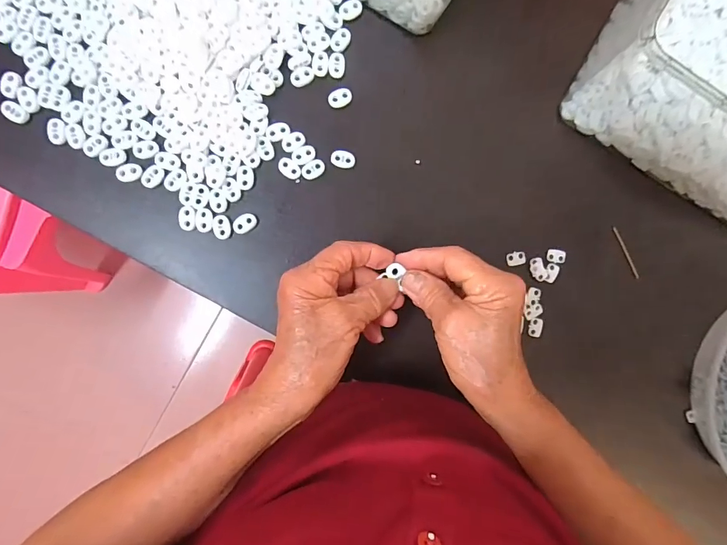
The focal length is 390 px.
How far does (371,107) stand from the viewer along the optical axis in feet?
1.238

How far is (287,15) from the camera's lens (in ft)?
1.181

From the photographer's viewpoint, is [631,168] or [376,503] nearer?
[376,503]

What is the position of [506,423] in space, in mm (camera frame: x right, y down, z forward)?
(88, 92, 240)

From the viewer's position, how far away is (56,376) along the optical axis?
5.526ft

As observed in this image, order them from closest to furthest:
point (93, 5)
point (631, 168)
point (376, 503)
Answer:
point (376, 503) < point (93, 5) < point (631, 168)

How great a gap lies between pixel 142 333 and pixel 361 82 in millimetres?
1981

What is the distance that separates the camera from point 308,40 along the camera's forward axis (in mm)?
367

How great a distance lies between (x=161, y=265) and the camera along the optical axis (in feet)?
1.204

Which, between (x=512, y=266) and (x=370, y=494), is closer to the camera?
(x=370, y=494)

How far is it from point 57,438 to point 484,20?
2179 mm

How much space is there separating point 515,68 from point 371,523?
40.2 cm

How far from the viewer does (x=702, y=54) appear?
0.361m

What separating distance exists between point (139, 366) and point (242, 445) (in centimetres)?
208.4

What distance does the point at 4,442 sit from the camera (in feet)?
4.977

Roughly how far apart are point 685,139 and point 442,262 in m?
0.277

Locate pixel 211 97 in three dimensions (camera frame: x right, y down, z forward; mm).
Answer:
(-139, -159, 356)

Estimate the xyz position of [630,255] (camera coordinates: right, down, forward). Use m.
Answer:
(0.276, -0.018, 0.404)

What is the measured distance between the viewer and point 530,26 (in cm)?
37.6

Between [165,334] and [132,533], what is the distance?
2087mm

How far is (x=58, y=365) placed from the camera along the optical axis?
5.523 feet

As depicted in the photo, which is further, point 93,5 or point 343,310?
point 93,5

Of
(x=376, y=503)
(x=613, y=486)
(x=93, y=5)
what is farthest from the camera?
(x=93, y=5)
